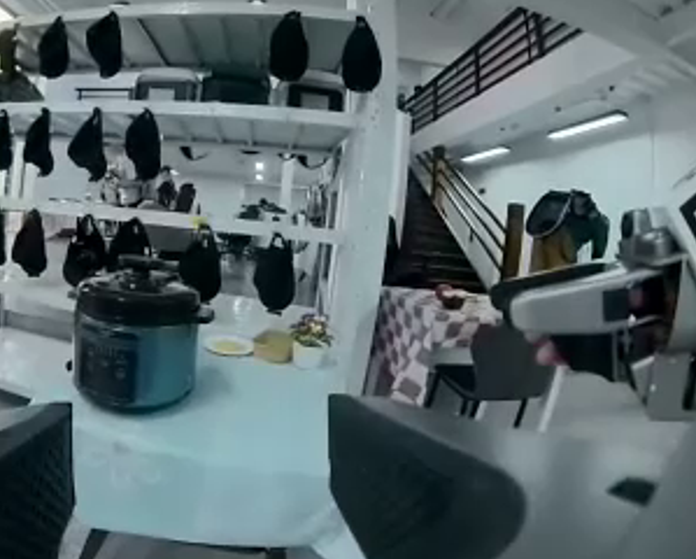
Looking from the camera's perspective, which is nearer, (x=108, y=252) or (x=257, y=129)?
(x=108, y=252)

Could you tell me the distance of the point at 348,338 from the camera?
1358 mm

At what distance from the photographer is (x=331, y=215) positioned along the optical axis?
1.859m

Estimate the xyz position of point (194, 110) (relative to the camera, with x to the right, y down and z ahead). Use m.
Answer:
(-0.515, -0.611, 1.081)

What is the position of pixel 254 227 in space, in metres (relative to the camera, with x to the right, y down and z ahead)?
(-0.316, -0.182, 1.194)

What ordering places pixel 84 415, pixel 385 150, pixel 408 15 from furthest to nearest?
pixel 408 15 > pixel 385 150 > pixel 84 415

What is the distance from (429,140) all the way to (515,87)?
2282 mm

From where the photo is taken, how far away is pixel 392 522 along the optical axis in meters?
0.075

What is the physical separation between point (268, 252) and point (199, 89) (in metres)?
0.779

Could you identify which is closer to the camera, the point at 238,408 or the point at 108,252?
the point at 238,408

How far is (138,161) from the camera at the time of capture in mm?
1007

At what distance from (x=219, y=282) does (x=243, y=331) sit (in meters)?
0.200

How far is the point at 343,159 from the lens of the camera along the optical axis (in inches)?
69.34

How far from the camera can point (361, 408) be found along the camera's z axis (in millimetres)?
88

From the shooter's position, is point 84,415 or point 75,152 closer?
point 84,415

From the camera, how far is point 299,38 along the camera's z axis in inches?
43.61

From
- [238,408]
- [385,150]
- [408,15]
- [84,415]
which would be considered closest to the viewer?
[84,415]

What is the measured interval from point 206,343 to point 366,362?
1.066 m

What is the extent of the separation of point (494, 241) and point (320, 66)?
3753 mm

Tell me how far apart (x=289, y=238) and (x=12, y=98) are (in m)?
1.520

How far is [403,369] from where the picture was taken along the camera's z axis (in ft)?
4.831

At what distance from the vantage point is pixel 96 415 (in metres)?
0.501

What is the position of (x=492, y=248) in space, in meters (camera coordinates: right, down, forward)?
(1.951, -0.386, 4.987)
